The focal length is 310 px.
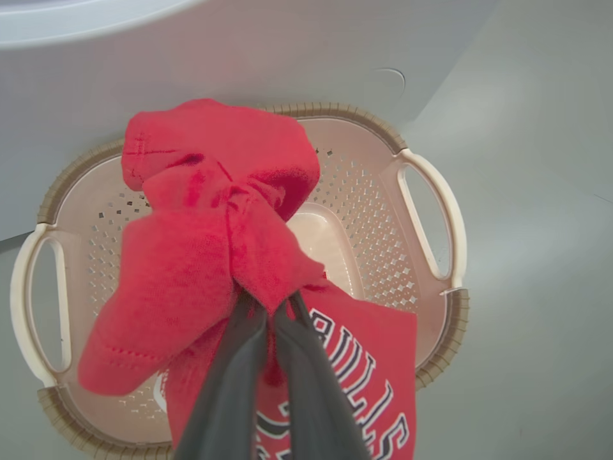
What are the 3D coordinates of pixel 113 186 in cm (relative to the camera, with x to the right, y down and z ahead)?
(-15.5, -3.6, 23.5)

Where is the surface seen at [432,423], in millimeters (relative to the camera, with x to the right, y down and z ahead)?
(140, 216, 352)

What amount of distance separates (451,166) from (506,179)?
0.091m

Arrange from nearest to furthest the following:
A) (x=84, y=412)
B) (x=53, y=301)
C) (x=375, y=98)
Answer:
(x=84, y=412), (x=53, y=301), (x=375, y=98)

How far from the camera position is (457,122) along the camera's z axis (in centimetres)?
48.2

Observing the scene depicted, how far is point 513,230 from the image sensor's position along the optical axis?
45.9 cm

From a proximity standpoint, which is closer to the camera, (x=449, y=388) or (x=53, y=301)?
(x=53, y=301)

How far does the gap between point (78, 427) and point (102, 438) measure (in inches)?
0.61

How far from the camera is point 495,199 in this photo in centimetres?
46.4

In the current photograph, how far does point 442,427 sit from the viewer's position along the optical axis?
354mm

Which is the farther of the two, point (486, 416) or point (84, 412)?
point (486, 416)

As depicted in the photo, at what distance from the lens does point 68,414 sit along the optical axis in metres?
0.161

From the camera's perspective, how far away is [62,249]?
205 millimetres

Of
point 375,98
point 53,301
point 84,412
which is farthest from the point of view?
point 375,98

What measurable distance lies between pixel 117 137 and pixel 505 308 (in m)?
0.474

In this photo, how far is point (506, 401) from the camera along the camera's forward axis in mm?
387

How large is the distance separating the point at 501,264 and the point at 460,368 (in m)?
0.150

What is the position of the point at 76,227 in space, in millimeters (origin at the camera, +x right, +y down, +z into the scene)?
(-175, -3, 218)

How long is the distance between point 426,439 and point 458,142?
1.257 feet

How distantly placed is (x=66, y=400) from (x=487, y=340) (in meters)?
0.436

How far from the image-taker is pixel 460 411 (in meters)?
0.365

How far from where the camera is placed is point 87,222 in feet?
0.741
